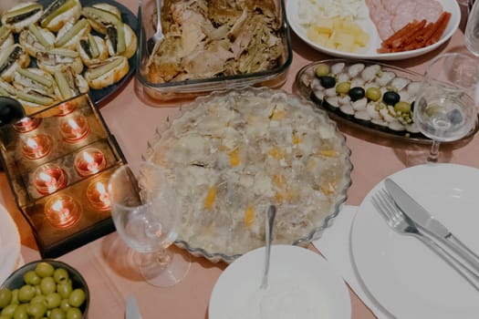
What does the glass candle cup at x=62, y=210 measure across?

roughly 0.046 m

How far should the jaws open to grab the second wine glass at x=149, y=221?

It measures about 0.083 m.

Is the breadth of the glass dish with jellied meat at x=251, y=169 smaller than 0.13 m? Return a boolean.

false

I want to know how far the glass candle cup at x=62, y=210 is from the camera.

Close to 1.115 m.

